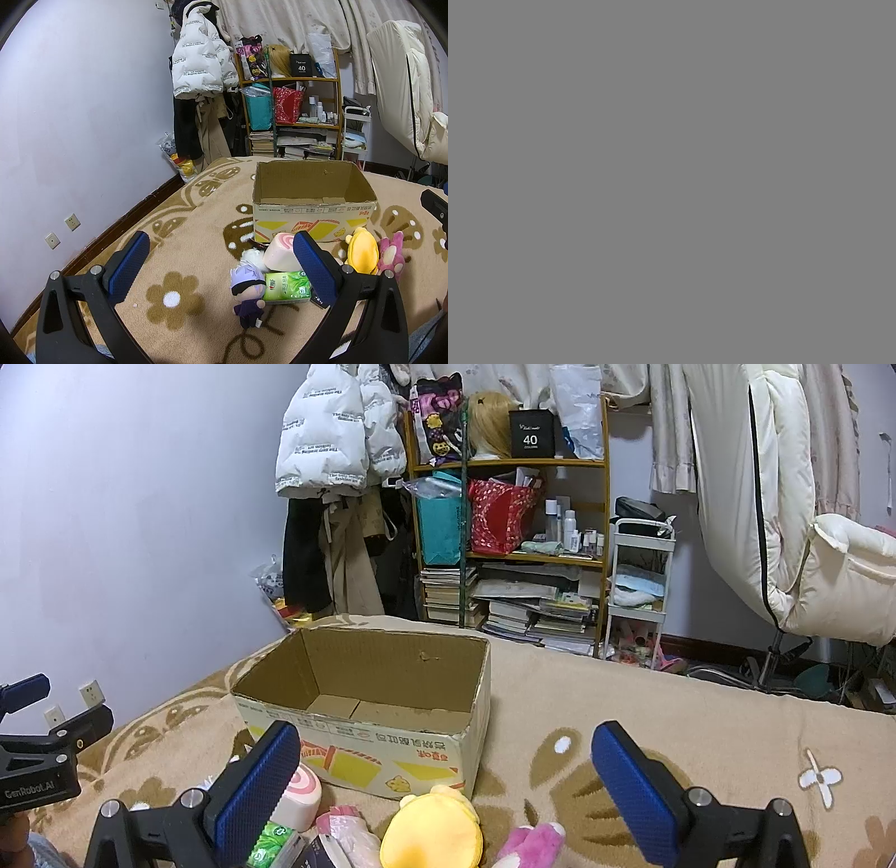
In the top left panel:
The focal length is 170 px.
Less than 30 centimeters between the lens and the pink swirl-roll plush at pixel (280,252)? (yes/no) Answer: yes
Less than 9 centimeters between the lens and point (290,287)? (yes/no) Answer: no
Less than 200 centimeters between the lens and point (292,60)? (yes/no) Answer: yes
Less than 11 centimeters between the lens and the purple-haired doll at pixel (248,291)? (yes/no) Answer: no
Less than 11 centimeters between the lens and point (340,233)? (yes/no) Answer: no
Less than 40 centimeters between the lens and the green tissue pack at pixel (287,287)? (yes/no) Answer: yes
